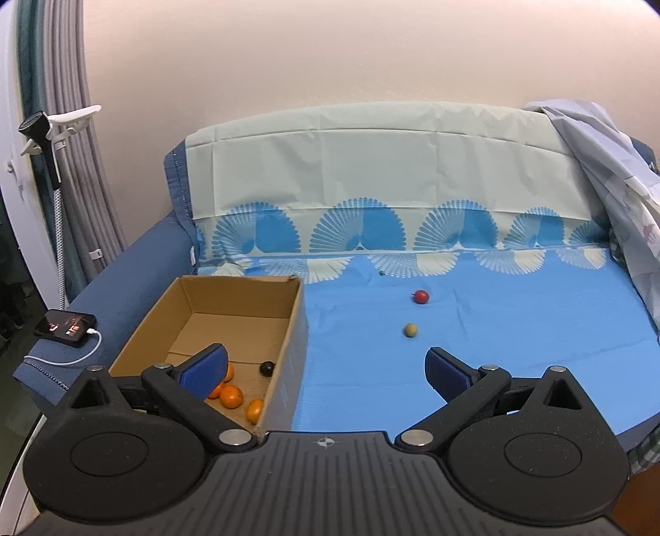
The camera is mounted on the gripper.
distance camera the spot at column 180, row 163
Roughly 0.811 m.
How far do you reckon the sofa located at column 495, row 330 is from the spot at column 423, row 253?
Approximately 0.340 m.
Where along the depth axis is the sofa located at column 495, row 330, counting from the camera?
Somewhere near 0.584 m.
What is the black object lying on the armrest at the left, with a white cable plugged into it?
It looks like a small black electronic device, perhaps a power bank.
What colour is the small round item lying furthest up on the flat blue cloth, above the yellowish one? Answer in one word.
Red
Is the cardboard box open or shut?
The cardboard box is open at the top.
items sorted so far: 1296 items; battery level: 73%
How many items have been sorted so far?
So far, 1296 items have been sorted.
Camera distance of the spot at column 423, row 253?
It's about 0.860 m away.
